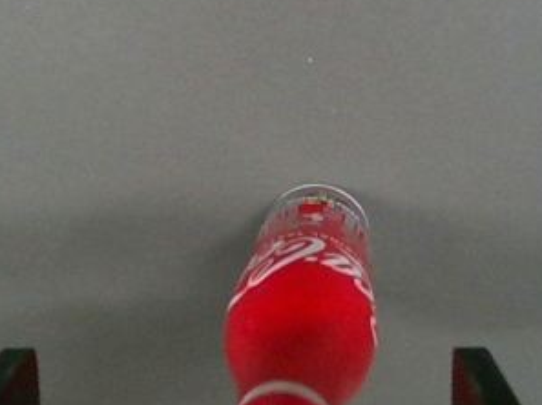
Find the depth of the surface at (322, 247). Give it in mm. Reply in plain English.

Measured from the camera, the surface at (322, 247) is 241 mm away.

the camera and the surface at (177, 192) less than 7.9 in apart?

No

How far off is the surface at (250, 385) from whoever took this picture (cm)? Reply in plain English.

The surface at (250, 385) is at a depth of 19.0 cm.

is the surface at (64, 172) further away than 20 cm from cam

Yes

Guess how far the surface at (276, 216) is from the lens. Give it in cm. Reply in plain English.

The surface at (276, 216) lies at roughly 30.0 cm from the camera.

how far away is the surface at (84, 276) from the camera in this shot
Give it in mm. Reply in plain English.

Looking through the camera, the surface at (84, 276) is about 350 mm away.

